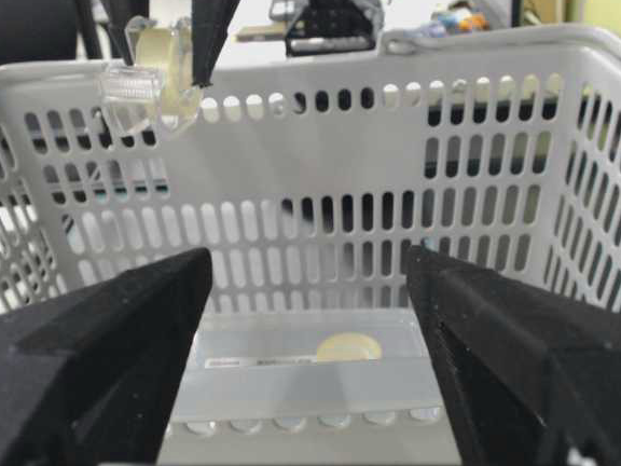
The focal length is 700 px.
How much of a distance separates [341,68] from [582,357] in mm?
319

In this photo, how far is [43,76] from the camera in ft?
1.267

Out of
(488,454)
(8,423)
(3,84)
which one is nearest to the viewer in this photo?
(8,423)

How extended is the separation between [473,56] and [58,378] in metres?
0.347

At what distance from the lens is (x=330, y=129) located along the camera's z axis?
0.404 meters

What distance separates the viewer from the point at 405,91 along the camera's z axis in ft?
1.297

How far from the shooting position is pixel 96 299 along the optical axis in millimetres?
109

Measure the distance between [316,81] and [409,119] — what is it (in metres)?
0.058

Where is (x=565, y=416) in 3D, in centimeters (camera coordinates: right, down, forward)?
(2.9, 2.1, 8.1)

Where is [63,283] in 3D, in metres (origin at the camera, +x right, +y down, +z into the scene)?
(-0.161, 0.033, 0.451)

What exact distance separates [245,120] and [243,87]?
2.0 centimetres

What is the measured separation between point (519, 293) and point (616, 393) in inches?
1.30

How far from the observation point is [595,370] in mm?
82

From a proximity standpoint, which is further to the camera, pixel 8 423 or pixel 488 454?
pixel 488 454

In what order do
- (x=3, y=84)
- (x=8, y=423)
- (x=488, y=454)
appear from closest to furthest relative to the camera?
(x=8, y=423) < (x=488, y=454) < (x=3, y=84)

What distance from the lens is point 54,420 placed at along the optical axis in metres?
0.081

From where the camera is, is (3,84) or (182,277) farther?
(3,84)

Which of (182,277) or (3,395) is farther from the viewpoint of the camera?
(182,277)

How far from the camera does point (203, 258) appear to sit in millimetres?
150

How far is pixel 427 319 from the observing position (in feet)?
0.463

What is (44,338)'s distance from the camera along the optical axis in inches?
3.59

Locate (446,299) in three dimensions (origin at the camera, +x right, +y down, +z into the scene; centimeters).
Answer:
(2.4, 1.2, 12.6)
